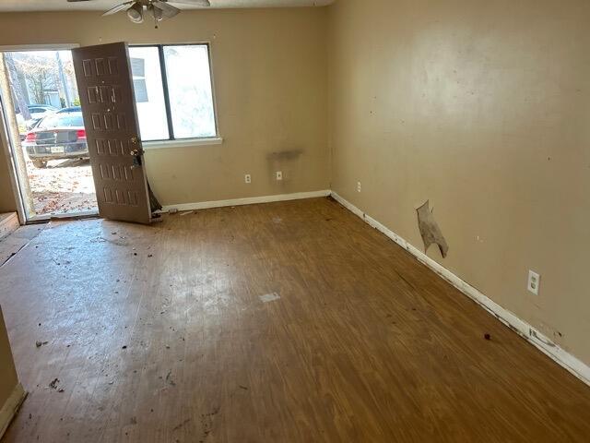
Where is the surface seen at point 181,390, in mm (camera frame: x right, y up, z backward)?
(-569, -846, -2133)

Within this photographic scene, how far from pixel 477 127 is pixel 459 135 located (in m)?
0.21

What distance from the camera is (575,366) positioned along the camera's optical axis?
2.14 meters

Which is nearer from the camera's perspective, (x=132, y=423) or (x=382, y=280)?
(x=132, y=423)

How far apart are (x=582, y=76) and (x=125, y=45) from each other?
4.07m

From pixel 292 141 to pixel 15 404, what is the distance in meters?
4.22

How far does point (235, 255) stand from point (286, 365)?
5.75ft

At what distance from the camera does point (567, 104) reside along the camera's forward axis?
2043 millimetres

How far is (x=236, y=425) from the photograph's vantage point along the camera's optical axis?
6.23 feet

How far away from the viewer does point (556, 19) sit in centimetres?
205

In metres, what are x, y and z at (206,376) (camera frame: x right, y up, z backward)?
(-0.47, -0.81, -2.24)

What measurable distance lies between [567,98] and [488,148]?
63cm

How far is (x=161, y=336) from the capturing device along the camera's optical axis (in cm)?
263

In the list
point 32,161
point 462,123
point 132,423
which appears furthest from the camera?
point 32,161

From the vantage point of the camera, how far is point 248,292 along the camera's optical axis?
3180mm

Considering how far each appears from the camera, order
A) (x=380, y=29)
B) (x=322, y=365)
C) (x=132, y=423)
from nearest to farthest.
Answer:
(x=132, y=423), (x=322, y=365), (x=380, y=29)

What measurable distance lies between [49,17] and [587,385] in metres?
5.64

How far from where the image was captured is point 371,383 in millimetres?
2131

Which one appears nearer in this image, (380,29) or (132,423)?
(132,423)

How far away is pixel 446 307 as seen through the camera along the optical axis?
112 inches

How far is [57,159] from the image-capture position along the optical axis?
290 inches

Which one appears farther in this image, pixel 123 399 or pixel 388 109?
pixel 388 109

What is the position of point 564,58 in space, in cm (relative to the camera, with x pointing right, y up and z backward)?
(128, 77, -203)
